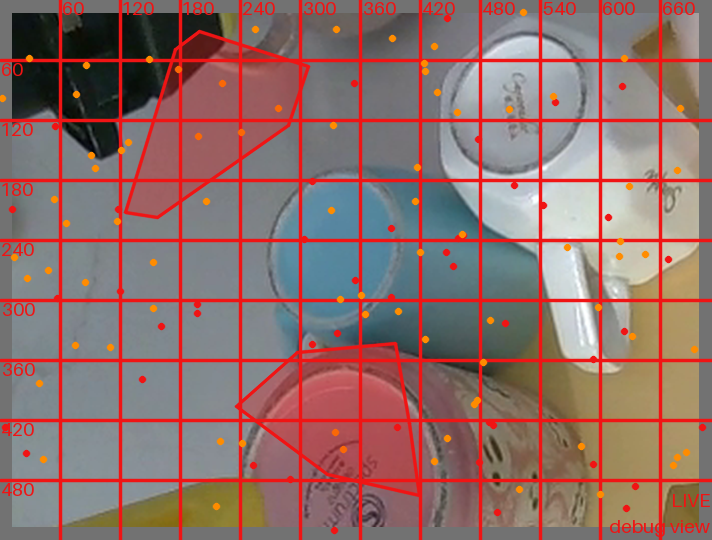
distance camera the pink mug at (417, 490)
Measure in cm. Around 23 cm
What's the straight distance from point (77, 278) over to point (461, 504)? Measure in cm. Around 37 cm
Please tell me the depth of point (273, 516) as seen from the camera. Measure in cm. Around 25 cm
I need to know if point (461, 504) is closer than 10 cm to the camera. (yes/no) No
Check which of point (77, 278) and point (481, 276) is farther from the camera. Point (77, 278)
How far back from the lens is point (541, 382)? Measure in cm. Around 33 cm
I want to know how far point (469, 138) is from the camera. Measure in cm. Around 25 cm
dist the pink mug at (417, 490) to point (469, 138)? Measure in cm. Around 11 cm
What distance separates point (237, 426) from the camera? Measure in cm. Around 43 cm
